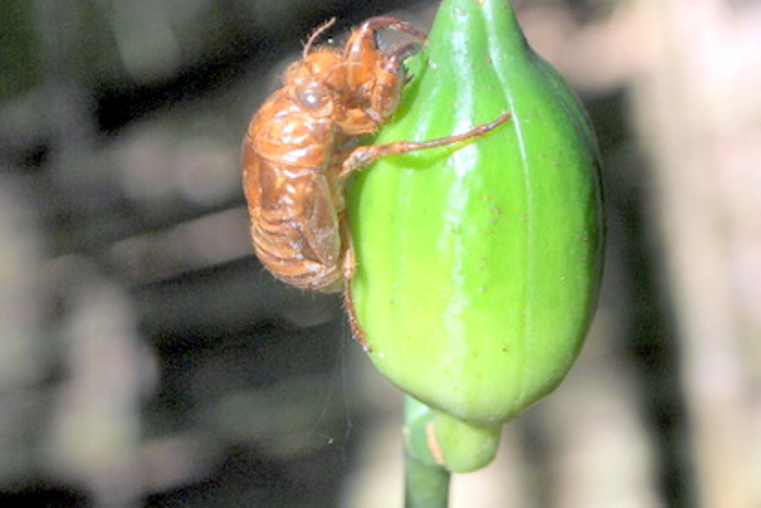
1. Estimate how far the brown cicada shell at (x=323, y=153) lies from the green seed pod at (x=481, y=222) in the physical scene. No need to be exact.
About 0.02 m.
2. Say the depth of the green seed pod. No need to be exact.
About 0.13 m.
3. Depth of the brown cicada shell from the viewer? No need to be exact.
About 0.14 m from the camera.
4. Need depth of the spot at pixel (x=479, y=288) from the camera. No need to be exact.
Somewhere near 0.13 m.
5. Looking at this photo, what's the depth of the spot at pixel (x=595, y=191)? No need to be exact.
It's 0.13 m away.
